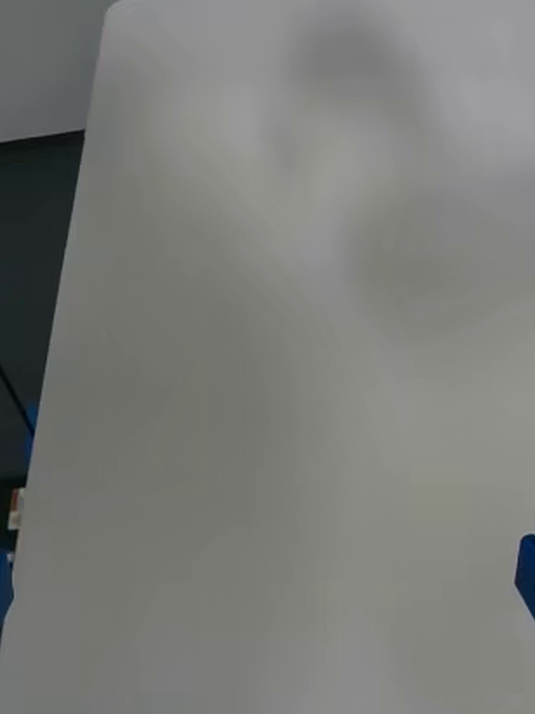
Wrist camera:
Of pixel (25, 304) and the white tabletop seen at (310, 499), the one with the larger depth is pixel (25, 304).
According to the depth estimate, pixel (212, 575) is 42.5 cm from the camera.
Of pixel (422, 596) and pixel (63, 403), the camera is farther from pixel (63, 403).
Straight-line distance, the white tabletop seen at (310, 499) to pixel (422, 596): 9.4 cm.
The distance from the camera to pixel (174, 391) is 51.5 cm.
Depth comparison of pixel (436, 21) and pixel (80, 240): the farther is pixel (436, 21).
